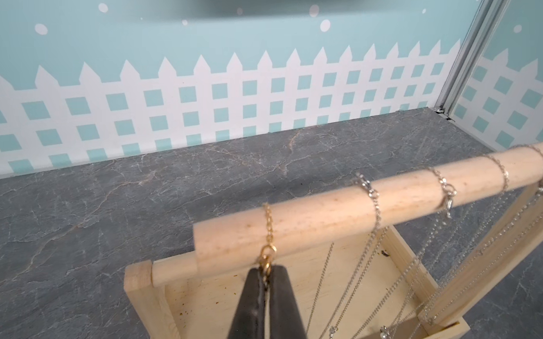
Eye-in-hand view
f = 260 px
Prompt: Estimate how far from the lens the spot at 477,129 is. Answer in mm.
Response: 673 millimeters

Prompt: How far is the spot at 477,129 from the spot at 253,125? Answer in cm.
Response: 57 centimeters

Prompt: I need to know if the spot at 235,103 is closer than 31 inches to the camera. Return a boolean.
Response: True

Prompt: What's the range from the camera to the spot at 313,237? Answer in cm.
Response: 10 centimeters

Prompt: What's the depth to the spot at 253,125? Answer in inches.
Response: 22 inches

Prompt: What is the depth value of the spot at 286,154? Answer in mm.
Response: 512 millimeters

